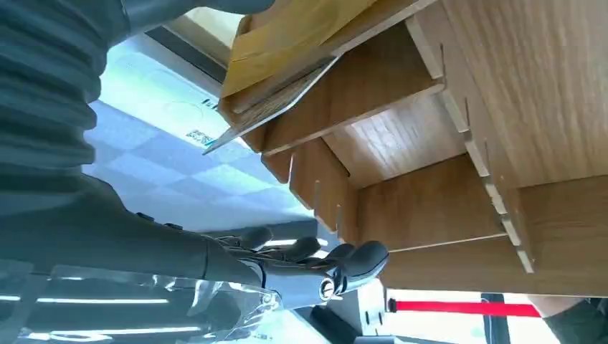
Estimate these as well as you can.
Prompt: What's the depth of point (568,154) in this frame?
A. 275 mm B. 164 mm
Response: B.

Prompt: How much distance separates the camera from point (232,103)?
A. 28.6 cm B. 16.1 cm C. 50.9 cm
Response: B.

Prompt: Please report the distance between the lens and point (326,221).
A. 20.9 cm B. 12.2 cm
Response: A.

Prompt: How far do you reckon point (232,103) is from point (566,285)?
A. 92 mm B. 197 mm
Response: B.

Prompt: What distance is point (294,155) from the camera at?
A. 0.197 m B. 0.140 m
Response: A.

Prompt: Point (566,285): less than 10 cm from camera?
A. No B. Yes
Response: A.

